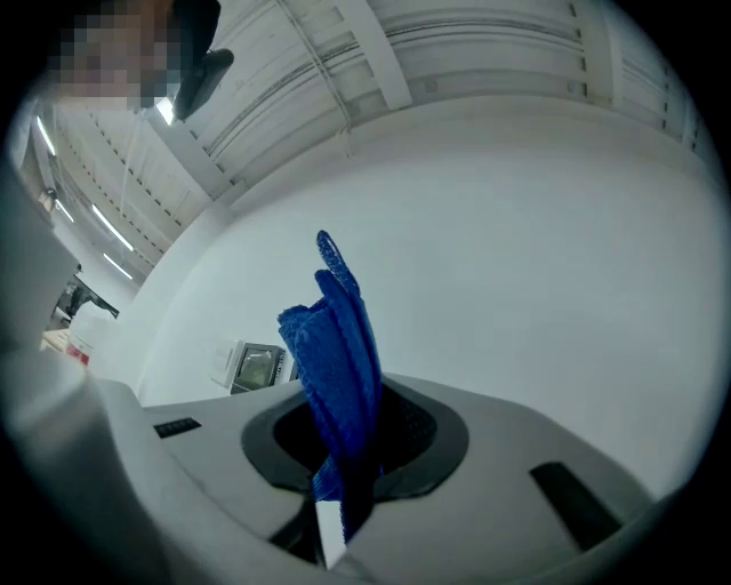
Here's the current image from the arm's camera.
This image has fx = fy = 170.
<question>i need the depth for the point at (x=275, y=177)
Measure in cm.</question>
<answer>Around 110.3 cm.</answer>
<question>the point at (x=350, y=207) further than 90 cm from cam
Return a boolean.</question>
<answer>False</answer>
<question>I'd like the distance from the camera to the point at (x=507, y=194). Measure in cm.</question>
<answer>Around 22.0 cm.</answer>
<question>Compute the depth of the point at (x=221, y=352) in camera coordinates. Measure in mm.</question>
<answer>Around 273 mm.</answer>
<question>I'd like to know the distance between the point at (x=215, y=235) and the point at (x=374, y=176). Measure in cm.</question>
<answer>Around 157.8 cm.</answer>
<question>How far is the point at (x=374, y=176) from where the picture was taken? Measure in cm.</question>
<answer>Around 48.0 cm.</answer>
